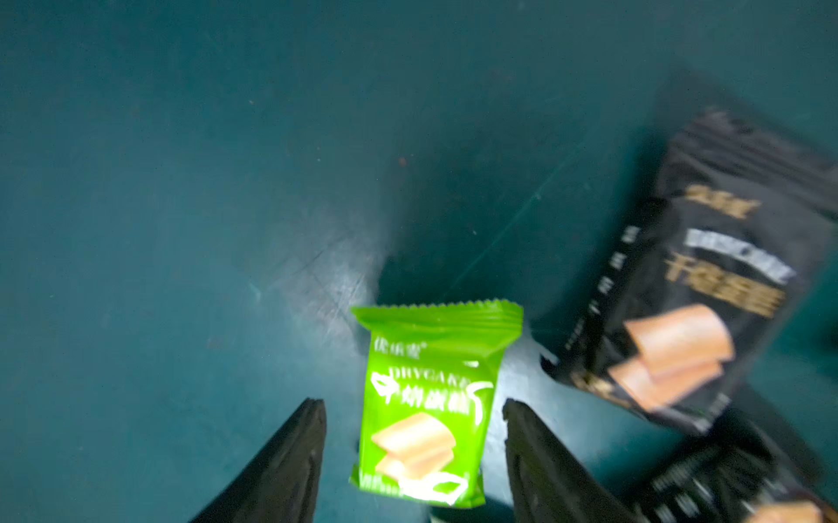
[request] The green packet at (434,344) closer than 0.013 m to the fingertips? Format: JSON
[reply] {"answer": false}
